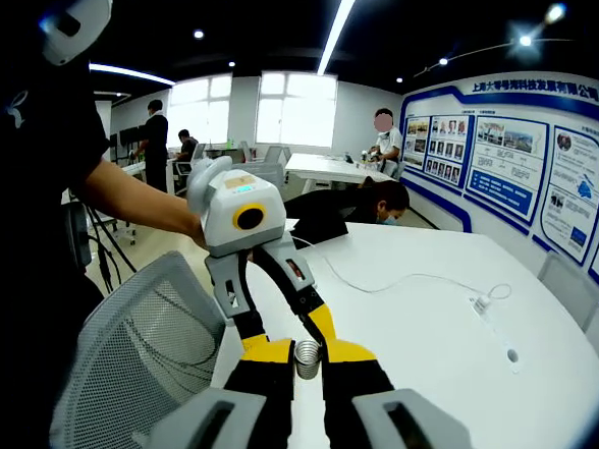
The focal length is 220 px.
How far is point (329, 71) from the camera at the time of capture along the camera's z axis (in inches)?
149.64

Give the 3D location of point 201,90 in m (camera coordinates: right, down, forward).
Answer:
(-2.346, -3.212, 3.972)

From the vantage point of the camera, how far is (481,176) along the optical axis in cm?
188.8

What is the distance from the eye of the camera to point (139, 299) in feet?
0.728

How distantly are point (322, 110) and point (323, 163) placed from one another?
7.062ft

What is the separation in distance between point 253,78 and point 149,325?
5.115m

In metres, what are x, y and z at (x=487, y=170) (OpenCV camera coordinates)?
(2.212, -0.701, 1.766)

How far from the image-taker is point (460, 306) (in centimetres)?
39.3

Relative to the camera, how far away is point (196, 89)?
3954 millimetres

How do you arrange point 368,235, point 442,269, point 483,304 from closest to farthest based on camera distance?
point 483,304 → point 442,269 → point 368,235

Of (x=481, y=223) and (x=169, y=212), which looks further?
(x=481, y=223)

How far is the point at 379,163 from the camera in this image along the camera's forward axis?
107.28 inches

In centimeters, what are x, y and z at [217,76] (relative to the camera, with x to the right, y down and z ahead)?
(-193.6, -346.3, 387.1)

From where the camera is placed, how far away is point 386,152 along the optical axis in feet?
8.493

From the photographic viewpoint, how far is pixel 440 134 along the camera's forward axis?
2.688 meters

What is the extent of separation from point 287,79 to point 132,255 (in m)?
4.372

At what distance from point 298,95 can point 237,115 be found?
1412 millimetres

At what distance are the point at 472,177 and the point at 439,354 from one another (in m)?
2.785

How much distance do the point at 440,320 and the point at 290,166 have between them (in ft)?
7.110

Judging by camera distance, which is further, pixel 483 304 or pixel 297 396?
pixel 483 304

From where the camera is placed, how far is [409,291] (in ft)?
1.503

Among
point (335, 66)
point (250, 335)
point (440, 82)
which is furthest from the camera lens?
point (335, 66)

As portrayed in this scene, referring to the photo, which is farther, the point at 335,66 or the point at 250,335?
the point at 335,66
